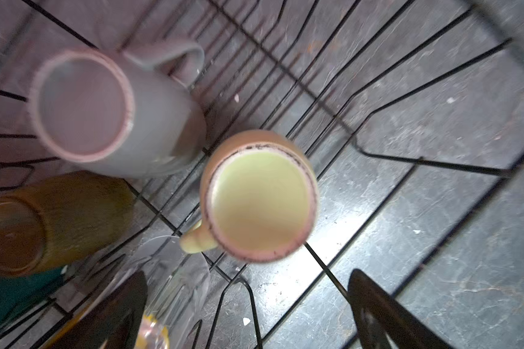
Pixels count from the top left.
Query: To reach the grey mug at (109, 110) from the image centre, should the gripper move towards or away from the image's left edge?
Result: towards
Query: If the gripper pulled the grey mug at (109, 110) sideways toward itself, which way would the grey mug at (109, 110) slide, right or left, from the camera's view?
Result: right
